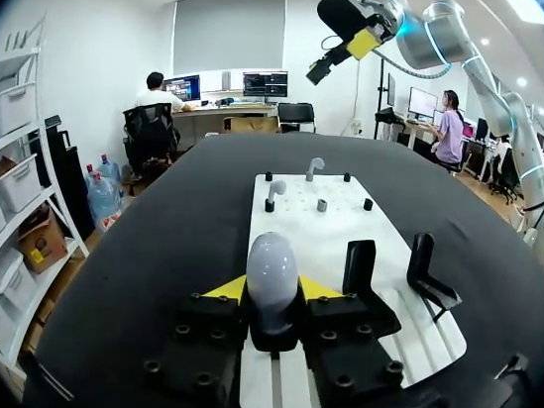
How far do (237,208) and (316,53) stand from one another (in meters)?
2.87

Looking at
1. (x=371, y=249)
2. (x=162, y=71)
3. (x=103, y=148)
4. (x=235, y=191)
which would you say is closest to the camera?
(x=371, y=249)

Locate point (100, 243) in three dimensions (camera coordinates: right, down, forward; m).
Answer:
(-0.200, 0.047, 0.180)

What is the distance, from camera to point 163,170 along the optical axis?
1863 mm

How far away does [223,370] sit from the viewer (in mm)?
47

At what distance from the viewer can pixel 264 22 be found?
6.448 ft

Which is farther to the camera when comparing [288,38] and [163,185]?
[288,38]

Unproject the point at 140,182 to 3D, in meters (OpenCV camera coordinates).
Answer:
(-1.434, -0.224, 1.940)

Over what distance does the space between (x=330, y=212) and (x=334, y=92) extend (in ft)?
9.32

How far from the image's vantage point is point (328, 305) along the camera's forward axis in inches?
2.98

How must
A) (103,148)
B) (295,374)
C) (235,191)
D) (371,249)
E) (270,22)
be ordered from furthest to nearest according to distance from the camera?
(270,22) → (103,148) → (235,191) → (371,249) → (295,374)

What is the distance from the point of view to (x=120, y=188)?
5.651 feet

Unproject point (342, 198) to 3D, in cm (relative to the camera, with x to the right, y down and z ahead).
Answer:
(9.2, -0.7, 26.4)

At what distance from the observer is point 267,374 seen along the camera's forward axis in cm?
8.8

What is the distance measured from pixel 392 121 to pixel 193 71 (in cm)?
258.9

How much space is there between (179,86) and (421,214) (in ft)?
9.12

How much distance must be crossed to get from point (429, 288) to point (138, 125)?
1867mm

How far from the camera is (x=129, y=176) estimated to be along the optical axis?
80.71 inches

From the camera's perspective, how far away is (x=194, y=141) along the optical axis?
2759mm

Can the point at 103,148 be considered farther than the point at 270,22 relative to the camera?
No

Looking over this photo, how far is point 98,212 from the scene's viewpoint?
1.12m

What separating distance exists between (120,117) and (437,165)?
2.69m

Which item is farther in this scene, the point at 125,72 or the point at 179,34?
the point at 179,34
